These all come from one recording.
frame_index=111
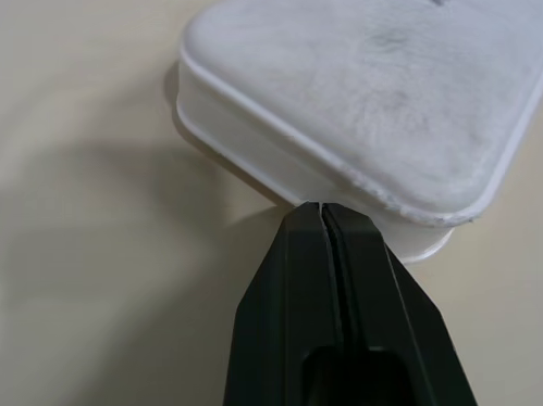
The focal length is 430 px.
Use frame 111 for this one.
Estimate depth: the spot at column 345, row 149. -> 9.1 cm
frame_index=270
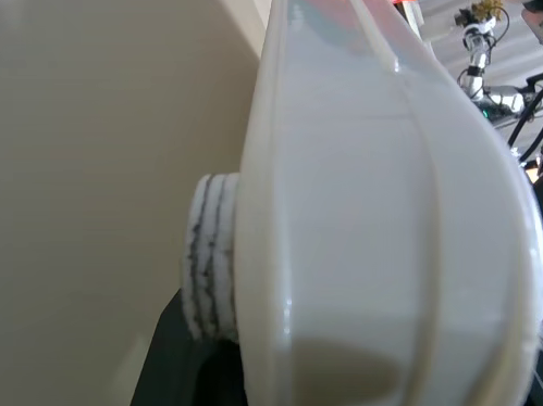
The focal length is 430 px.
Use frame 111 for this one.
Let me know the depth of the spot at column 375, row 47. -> 10.8 cm
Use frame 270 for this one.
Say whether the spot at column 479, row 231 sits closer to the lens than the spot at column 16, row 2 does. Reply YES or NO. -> YES
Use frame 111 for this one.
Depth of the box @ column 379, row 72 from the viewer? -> 10.3 cm
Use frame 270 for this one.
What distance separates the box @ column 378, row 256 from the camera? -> 5.8 cm
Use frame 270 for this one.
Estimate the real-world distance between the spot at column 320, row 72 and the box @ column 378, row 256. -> 3.6 cm
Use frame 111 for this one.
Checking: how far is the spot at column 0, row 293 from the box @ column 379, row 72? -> 10.3 cm
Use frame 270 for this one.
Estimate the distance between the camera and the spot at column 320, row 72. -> 7.5 cm
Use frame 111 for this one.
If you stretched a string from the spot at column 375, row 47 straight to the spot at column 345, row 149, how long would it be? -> 3.5 cm
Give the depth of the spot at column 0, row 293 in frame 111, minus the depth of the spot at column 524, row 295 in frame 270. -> 4.4 cm
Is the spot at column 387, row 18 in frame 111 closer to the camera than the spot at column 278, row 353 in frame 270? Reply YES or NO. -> NO
